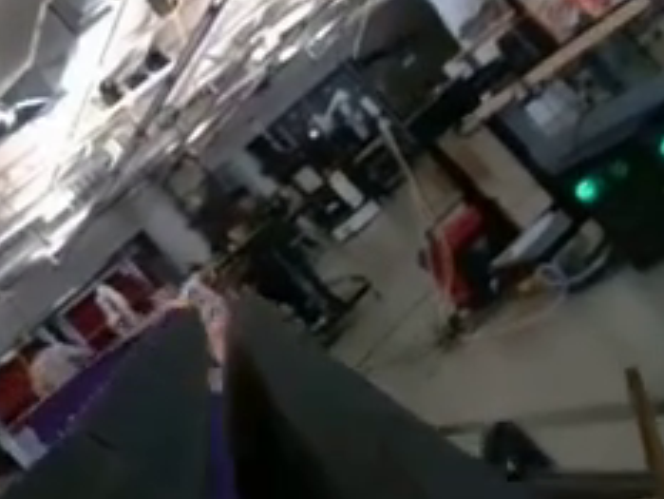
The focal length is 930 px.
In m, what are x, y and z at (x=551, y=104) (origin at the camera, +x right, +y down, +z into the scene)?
(0.950, -0.660, 4.442)

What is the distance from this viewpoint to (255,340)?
0.094 meters

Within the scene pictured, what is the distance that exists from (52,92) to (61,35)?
12.43 inches

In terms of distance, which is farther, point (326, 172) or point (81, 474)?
point (326, 172)

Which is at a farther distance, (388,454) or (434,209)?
(434,209)

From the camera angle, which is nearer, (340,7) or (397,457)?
(397,457)

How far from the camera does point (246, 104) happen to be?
5379mm

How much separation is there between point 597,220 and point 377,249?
148.1 centimetres

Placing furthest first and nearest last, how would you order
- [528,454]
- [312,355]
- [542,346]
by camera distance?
[542,346], [528,454], [312,355]

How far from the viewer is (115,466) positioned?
0.216 feet

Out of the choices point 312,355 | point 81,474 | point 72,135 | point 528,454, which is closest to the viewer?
point 81,474

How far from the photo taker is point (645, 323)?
3.566 metres

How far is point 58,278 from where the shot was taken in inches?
198.54

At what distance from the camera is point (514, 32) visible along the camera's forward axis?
410.0 cm

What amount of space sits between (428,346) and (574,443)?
83.17 inches

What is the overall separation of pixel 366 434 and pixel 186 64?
5.293m

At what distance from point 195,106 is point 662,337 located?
2.872m

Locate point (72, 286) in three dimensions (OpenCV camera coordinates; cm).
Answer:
(-145.9, 21.6, 507.6)

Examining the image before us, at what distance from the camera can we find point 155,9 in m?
5.043

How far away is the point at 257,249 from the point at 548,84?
1.831 metres

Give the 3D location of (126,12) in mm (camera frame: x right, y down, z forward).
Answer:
(-1145, -1331, 5036)

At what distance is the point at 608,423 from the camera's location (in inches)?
122.35

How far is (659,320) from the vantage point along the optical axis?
351.4 cm
